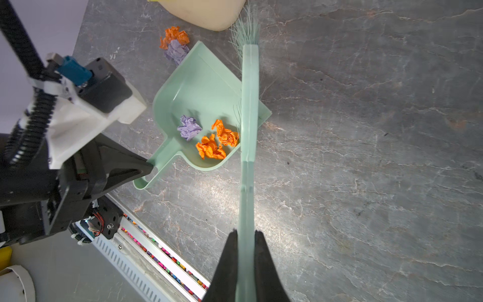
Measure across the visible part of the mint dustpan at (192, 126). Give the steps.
Actual size ≈ 20.1 cm
Opposite edges: (143, 188), (234, 75)
Apparent size = sqrt((234 - 143)^2 + (188 - 75)^2) = 145 px
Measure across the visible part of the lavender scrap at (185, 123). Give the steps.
Actual size ≈ 3.7 cm
Opposite edges: (180, 117), (195, 136)
Apparent size = sqrt((195 - 180)^2 + (136 - 117)^2) = 24 px
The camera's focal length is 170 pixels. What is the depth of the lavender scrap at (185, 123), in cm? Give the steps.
Depth = focal length * actual size / apparent size = 170 * 3.7 / 24 = 26.2 cm
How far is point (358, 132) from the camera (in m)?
0.25
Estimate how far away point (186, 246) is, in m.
0.34
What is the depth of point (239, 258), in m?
0.07
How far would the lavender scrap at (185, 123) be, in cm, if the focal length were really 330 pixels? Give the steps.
Depth = focal length * actual size / apparent size = 330 * 3.7 / 24 = 50.9 cm
